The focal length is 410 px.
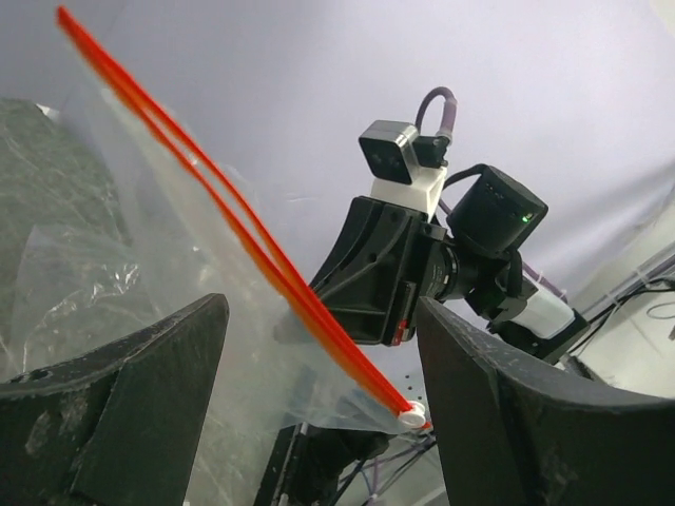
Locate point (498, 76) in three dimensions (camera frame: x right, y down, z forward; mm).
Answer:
(282, -312, 713)

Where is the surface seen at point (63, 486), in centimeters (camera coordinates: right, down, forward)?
(-4.6, 3.9, 6.8)

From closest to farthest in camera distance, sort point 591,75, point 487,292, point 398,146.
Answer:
point 398,146 → point 487,292 → point 591,75

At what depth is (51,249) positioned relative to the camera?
1.792 ft

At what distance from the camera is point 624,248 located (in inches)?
31.85

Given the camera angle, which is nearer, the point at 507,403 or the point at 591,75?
the point at 507,403

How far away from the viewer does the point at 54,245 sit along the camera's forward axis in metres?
0.553

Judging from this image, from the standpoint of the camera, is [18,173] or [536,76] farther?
[536,76]

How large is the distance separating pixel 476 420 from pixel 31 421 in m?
0.083

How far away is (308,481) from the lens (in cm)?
55.8

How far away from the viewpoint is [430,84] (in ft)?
2.371

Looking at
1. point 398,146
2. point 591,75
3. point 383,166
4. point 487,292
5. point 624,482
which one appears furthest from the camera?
point 591,75

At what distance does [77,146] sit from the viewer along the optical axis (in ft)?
2.506

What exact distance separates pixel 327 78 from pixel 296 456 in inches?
24.51

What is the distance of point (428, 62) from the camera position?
713 mm

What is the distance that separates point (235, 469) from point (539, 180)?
688 millimetres

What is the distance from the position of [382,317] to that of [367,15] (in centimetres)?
60.8

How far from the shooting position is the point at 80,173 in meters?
0.711

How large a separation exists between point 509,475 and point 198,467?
48.5cm

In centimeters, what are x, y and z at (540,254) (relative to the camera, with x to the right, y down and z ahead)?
(39.8, -0.3, 80.2)

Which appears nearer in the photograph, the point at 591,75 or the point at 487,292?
the point at 487,292

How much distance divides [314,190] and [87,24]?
1.601 feet

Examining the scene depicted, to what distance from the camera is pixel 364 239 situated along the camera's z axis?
0.299 meters
